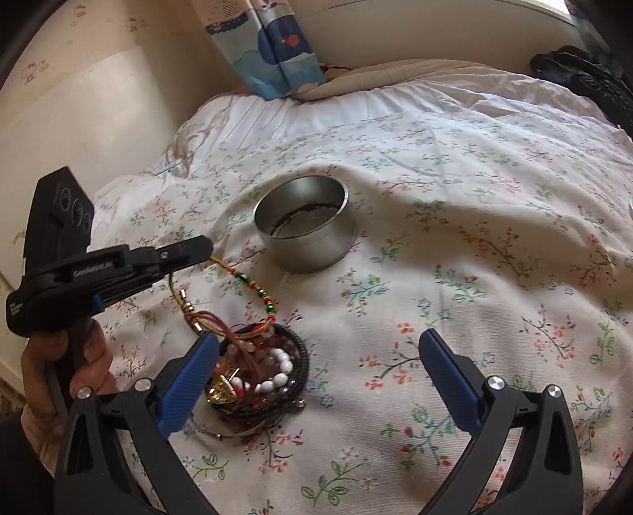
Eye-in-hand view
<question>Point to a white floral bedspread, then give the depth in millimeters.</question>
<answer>(455, 246), 194 mm</answer>
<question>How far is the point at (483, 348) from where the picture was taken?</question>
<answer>127 mm</answer>
